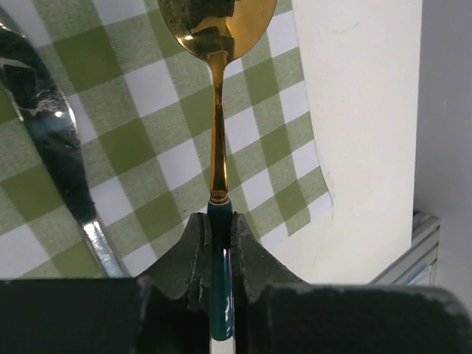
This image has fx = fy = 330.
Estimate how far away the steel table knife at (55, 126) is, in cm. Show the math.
True size ~ 2.3 cm
Opposite edges: (32, 139), (73, 116)
Apparent size = sqrt((73 - 32)**2 + (139 - 116)**2) = 47 px
Distance from the camera = focal length * true size / apparent size = 330 * 2.3 / 47 = 16.1 cm
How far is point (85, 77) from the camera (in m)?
0.172
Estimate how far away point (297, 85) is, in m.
0.264
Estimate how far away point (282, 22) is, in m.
0.239
